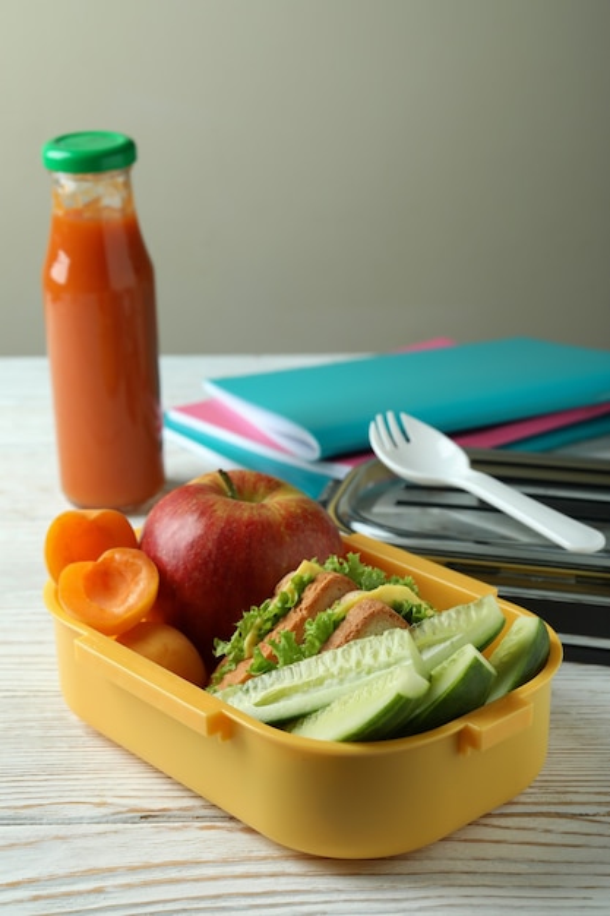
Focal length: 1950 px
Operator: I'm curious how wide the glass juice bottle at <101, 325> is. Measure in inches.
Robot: 2.1 inches
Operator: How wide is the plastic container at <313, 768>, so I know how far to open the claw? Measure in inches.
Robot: 4.2 inches
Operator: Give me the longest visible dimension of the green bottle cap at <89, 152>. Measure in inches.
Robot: 1.7 inches
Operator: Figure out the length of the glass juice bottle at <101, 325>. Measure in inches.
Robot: 7.3 inches
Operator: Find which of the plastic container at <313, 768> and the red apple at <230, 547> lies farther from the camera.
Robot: the red apple
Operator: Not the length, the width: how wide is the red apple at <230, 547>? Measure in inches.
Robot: 2.8 inches
